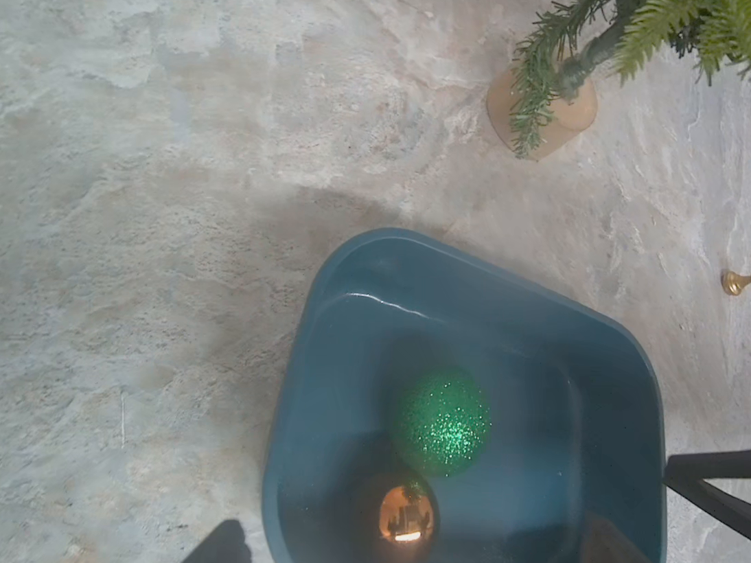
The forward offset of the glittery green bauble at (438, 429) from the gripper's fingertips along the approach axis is 11.3 centimetres.
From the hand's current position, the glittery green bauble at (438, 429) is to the right.
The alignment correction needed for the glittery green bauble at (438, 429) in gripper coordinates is 1.0 centimetres right and 8.6 centimetres down.
